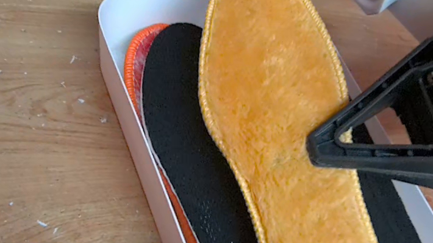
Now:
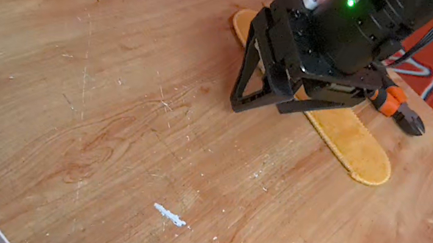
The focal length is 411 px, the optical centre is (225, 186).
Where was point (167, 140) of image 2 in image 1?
hidden
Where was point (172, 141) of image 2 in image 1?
out of view
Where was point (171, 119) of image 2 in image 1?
hidden
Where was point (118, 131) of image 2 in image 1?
hidden
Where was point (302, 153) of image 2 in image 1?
out of view
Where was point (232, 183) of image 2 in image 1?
out of view
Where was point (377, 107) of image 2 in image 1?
out of view
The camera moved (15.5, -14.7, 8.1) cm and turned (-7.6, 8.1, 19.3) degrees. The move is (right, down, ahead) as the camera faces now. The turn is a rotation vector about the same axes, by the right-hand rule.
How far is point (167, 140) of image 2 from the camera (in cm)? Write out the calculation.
In image 1: hidden, so can't triangulate
Depth by eye ≈ 34.2 cm
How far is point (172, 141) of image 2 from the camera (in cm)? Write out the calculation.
In image 1: out of view, so can't triangulate
Depth by eye ≈ 34.4 cm
